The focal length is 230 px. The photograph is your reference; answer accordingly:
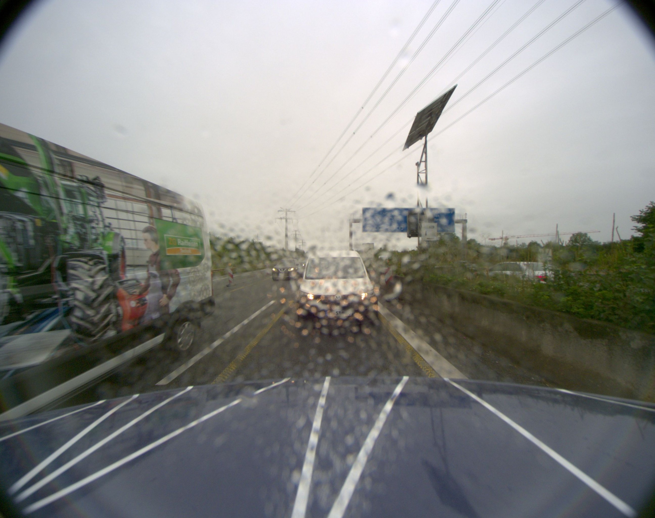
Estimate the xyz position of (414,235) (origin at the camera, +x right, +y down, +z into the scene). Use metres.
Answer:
(3.51, -1.07, 9.43)

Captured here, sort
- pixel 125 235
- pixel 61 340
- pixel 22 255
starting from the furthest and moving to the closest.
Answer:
pixel 125 235, pixel 61 340, pixel 22 255

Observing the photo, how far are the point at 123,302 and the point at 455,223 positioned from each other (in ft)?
147

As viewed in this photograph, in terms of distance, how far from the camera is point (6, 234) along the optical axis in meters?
1.72

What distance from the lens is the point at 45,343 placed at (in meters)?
1.90

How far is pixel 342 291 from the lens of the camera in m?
4.89

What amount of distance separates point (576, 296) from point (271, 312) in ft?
22.6

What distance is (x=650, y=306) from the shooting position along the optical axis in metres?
2.22

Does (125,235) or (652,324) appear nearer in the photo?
(652,324)

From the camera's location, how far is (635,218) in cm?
2593

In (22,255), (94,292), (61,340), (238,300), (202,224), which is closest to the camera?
(22,255)

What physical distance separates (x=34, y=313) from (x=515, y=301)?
603 centimetres

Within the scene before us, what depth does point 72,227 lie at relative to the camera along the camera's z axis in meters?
2.17

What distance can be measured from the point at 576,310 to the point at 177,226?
561 centimetres

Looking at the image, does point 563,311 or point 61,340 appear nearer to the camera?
point 61,340

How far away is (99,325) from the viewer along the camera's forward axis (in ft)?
7.68

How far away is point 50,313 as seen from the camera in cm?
194

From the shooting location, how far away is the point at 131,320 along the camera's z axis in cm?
269

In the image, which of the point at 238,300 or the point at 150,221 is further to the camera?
the point at 238,300

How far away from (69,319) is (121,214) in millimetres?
1252

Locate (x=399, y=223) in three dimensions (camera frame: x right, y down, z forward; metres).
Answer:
(12.26, -6.52, 39.73)

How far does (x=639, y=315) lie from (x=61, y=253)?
16.9 feet

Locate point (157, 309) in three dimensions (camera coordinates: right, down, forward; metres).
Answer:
(-2.34, 0.65, 3.15)
